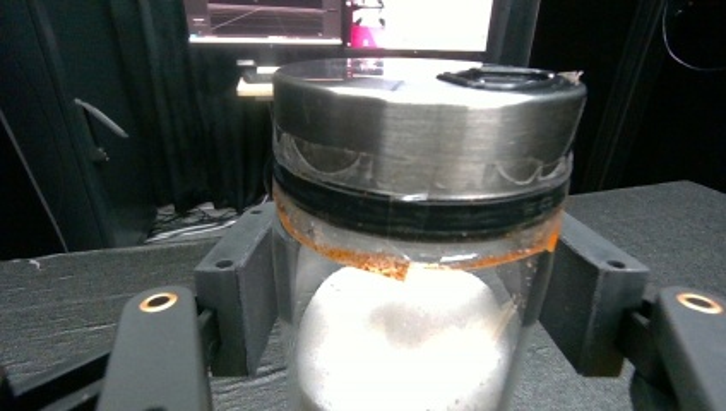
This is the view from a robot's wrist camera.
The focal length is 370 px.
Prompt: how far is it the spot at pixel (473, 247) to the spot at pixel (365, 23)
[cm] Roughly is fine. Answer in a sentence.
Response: A straight line from the spot at pixel (473, 247) to the spot at pixel (365, 23) would be 190 centimetres long.

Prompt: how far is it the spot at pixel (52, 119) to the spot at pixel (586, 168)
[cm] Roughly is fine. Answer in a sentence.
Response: A straight line from the spot at pixel (52, 119) to the spot at pixel (586, 168) would be 165 centimetres long.

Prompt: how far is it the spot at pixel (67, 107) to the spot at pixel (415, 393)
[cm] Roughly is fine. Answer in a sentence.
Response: A straight line from the spot at pixel (67, 107) to the spot at pixel (415, 393) would be 142 centimetres long.

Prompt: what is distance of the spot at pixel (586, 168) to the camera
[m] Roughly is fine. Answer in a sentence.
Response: Relative to the camera, the spot at pixel (586, 168) sits at a depth of 1.19 metres.

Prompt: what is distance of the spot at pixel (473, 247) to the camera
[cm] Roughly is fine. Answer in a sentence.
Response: From the viewpoint of this photo, the spot at pixel (473, 247) is 6 centimetres away.

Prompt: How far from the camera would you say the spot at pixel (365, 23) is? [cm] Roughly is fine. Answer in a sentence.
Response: From the lens, the spot at pixel (365, 23) is about 175 centimetres away.

